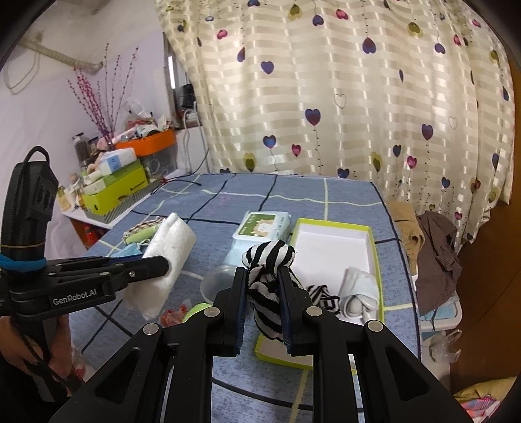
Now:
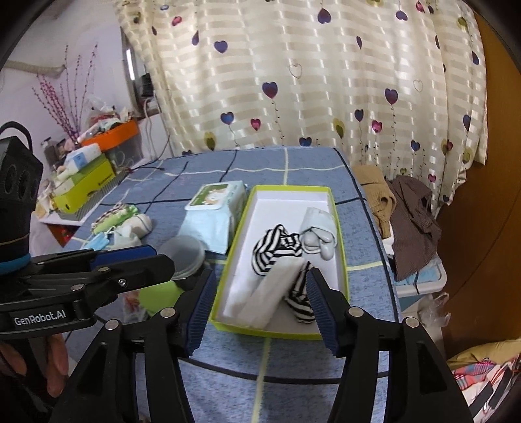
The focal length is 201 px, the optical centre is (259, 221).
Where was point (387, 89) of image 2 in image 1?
[423, 125]
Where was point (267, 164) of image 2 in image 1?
[308, 194]
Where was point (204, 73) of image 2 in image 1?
[249, 93]
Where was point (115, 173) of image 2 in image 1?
[148, 181]
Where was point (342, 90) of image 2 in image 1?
[383, 125]
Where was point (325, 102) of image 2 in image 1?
[365, 135]
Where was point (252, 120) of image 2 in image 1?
[293, 146]
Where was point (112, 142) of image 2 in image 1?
[149, 149]
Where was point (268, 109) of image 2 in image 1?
[309, 136]
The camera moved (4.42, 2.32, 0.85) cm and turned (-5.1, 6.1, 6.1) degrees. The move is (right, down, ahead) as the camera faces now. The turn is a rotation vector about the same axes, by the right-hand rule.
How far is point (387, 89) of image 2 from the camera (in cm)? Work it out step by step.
In image 1: (423, 125)
Lens distortion: too large to triangulate
Depth ≈ 51.3 cm
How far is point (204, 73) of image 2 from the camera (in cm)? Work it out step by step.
In image 1: (249, 93)
Lens distortion: too large to triangulate
Depth ≈ 53.1 cm
